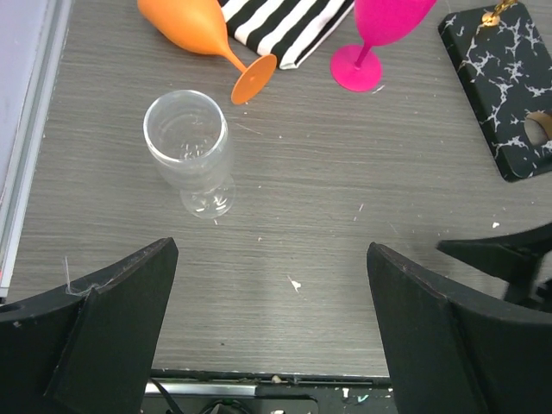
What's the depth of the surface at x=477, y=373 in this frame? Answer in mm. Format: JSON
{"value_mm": 69}

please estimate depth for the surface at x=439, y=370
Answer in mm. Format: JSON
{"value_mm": 85}

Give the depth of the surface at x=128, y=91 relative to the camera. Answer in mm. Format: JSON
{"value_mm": 434}

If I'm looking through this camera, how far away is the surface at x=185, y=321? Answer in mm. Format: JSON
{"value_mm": 380}

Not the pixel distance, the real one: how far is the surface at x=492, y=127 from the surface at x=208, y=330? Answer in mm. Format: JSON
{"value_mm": 454}

